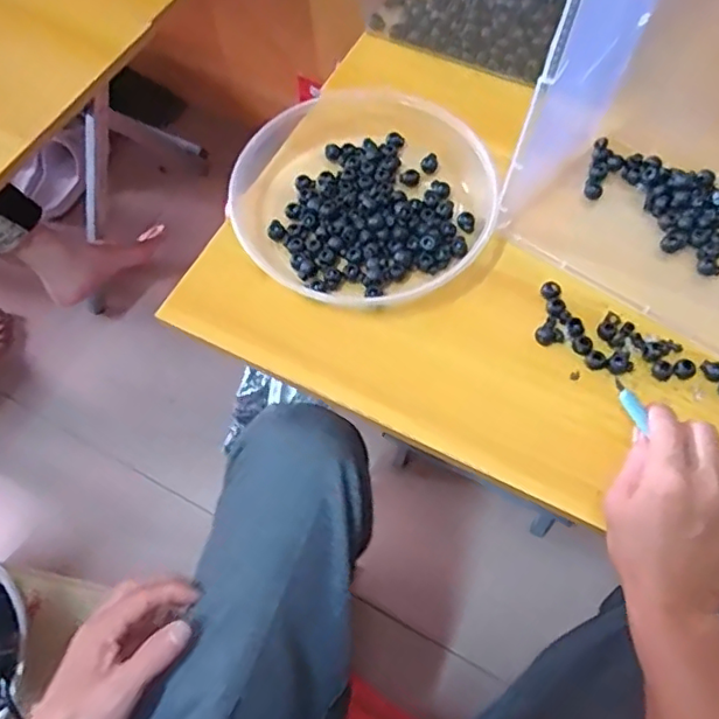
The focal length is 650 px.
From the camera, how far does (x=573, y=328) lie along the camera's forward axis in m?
0.532

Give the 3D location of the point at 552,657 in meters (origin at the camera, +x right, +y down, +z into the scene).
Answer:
(0.167, 0.257, 0.563)

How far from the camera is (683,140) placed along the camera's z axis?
60.2 cm

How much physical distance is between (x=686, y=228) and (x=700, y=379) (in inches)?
5.68

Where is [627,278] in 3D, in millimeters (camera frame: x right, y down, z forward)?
(229, -69, 557)

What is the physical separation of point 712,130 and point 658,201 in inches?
3.47

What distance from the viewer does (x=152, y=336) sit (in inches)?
46.55

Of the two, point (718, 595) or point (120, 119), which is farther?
point (120, 119)

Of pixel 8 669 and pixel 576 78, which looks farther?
pixel 8 669

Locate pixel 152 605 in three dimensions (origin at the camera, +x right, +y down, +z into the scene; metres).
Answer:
(-0.158, 0.187, 0.498)

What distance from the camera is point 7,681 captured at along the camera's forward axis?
25.96 inches

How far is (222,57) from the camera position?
112.8 cm

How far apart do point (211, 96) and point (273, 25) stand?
164 mm

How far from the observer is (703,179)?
0.576 m

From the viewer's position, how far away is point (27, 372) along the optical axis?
1103mm

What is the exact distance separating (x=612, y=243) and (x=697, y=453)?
221mm

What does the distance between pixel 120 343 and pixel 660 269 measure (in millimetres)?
916

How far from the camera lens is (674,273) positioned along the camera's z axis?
0.560m

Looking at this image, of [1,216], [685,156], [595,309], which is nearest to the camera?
[595,309]

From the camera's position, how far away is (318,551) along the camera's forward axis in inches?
20.57

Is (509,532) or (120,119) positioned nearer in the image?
(509,532)

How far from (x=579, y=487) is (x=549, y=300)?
6.06 inches

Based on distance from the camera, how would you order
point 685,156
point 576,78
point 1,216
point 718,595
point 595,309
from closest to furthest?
point 718,595 < point 576,78 < point 595,309 < point 685,156 < point 1,216
